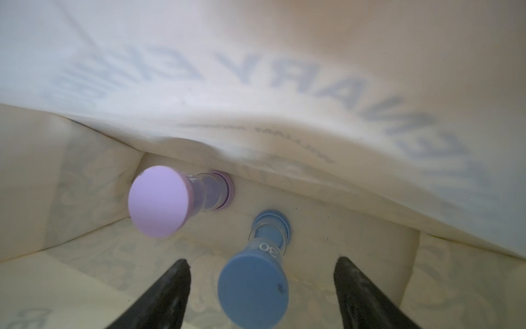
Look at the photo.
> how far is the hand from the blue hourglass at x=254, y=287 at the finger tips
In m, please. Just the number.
0.02
